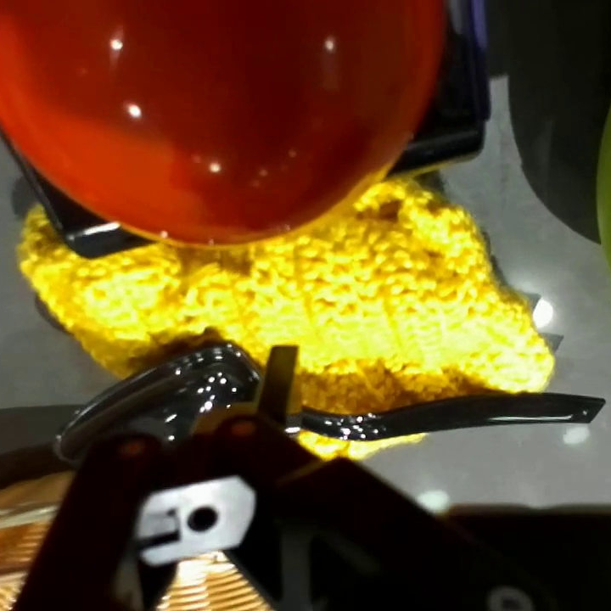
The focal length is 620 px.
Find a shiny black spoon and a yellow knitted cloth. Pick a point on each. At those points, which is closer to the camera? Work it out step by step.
Shiny black spoon: at (456, 415), depth ≈ 26.6 cm
Yellow knitted cloth: at (321, 297), depth ≈ 19.8 cm
Compare the depths: 19.8 < 26.6
Closer to the camera: yellow knitted cloth
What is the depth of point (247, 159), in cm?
11.7
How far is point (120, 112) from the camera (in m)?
0.11
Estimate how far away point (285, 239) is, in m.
0.20
